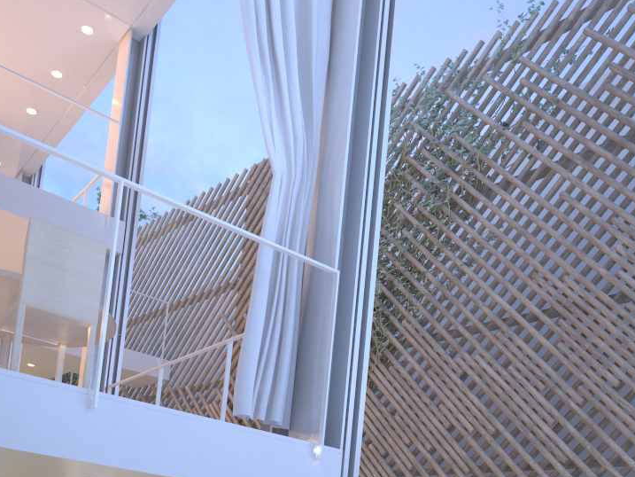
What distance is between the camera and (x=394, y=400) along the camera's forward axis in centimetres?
420

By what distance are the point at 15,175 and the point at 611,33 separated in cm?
397

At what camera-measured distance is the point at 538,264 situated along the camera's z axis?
3.89 meters

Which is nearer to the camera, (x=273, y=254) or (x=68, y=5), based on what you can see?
(x=273, y=254)

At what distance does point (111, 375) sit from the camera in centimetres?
362

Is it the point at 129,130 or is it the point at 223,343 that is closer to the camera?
the point at 223,343

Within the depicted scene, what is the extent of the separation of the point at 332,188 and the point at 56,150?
2.84 feet

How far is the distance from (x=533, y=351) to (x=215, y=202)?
345 cm

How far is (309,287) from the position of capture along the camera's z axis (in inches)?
89.5

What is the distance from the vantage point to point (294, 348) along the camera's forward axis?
7.21 ft

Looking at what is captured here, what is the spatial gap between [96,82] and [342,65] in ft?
8.66

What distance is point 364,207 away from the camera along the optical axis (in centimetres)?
236

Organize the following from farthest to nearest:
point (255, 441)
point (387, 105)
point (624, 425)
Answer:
point (624, 425) > point (387, 105) > point (255, 441)

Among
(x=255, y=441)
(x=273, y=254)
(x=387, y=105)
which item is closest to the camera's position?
(x=255, y=441)

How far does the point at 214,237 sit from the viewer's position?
6.30m

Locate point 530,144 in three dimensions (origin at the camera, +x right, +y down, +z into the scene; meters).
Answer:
(1.11, -0.45, 4.32)

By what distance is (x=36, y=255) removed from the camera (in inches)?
71.2

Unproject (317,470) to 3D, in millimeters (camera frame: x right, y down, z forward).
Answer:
(4, 609, 1950)

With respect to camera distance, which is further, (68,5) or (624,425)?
(68,5)

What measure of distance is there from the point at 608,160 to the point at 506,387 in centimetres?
114

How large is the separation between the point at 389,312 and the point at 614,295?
4.28 feet

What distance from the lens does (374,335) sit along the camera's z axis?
4512 mm

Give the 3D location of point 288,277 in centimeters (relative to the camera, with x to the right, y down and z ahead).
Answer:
(-9, 11, 224)
